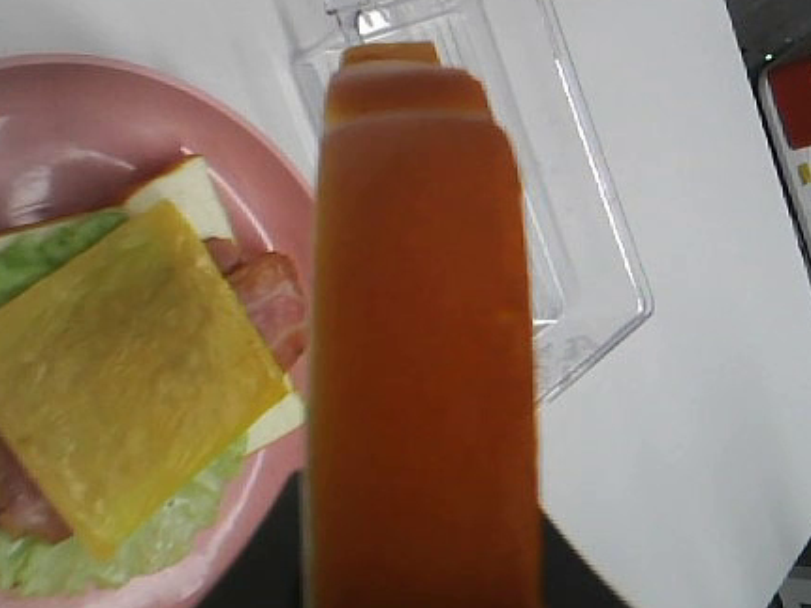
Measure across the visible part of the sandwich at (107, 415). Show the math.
True span ≈ 11.9 cm
Edge pixels: (32, 227), (168, 566)
Span in the image = √((168 - 32)² + (566 - 227)²) = 365 px
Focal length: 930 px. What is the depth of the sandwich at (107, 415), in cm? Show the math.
Depth = focal length × true span / span in the image = 930 × 11.9 / 365 = 30.3 cm
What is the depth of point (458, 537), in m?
0.078
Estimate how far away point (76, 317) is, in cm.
29.2
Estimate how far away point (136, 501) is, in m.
0.295
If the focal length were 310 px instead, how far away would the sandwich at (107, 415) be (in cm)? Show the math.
Depth = focal length × true span / span in the image = 310 × 11.9 / 365 = 10.1 cm
